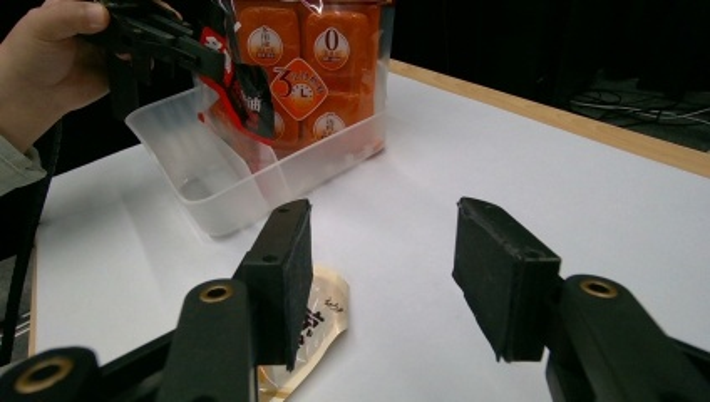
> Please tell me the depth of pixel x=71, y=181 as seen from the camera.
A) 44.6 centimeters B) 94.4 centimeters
A) 44.6 centimeters
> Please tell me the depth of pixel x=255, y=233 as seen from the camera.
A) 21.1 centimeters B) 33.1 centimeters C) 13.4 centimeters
B) 33.1 centimeters
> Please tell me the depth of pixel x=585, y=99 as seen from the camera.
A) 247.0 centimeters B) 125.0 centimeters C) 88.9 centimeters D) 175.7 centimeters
D) 175.7 centimeters
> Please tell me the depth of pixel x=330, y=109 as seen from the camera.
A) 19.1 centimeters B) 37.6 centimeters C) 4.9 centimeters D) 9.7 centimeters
B) 37.6 centimeters
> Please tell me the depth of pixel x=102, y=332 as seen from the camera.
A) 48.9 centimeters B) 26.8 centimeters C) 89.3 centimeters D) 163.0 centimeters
B) 26.8 centimeters
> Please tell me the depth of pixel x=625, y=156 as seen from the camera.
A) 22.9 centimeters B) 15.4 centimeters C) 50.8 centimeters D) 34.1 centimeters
D) 34.1 centimeters
